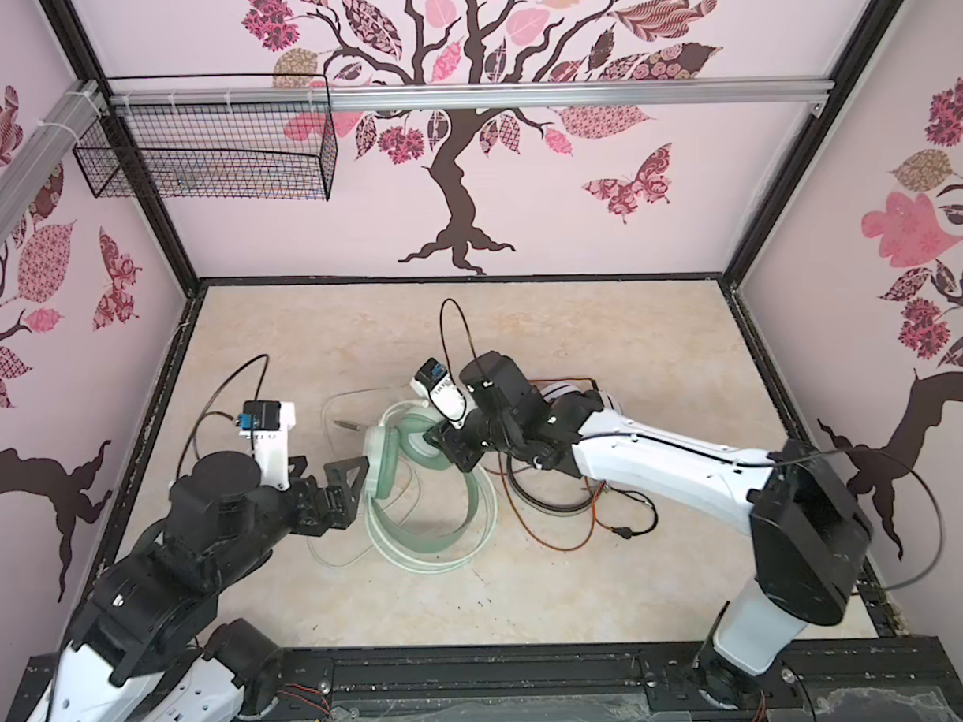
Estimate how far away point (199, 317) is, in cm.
118.0
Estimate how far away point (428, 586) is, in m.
0.84
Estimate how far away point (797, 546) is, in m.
0.44
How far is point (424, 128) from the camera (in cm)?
101.7
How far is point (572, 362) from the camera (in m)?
1.10
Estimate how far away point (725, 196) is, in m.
1.15
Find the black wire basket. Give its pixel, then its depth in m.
(209, 136), 0.958 m
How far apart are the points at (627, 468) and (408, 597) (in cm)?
43.5
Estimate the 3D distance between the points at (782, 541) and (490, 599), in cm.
48.6
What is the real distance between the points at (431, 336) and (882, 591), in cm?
84.0
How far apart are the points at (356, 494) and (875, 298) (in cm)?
84.0
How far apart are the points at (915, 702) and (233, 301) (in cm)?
127.6
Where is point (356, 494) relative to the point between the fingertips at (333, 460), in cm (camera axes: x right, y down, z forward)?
3.6, 2.3, -6.2
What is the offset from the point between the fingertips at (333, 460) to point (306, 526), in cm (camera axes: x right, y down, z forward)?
-1.0, 4.7, -9.5
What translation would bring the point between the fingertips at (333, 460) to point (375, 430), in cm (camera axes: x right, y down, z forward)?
3.9, -1.7, 11.0
